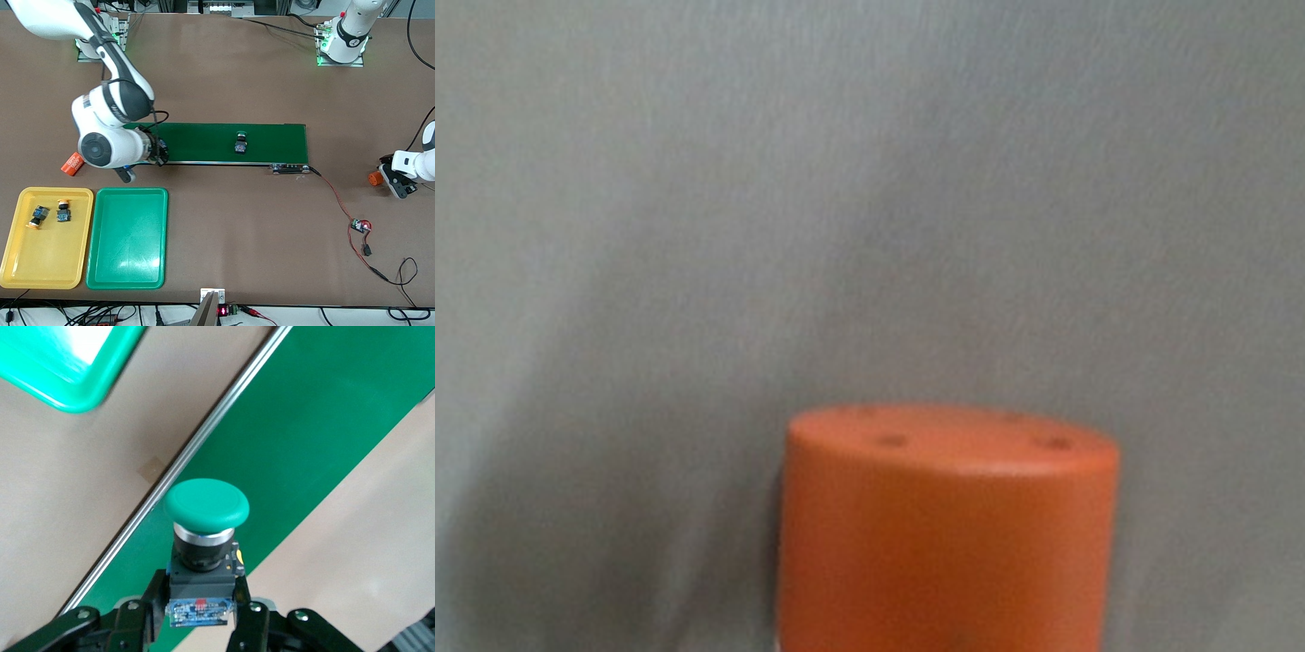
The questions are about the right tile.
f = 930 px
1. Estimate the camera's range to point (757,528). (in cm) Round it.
~15 cm
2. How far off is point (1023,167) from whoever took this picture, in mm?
~145 mm
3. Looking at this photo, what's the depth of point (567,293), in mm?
~141 mm
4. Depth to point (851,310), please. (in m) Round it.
~0.14 m
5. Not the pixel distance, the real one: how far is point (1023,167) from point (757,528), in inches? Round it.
~3 in
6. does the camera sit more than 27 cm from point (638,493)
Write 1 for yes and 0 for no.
0
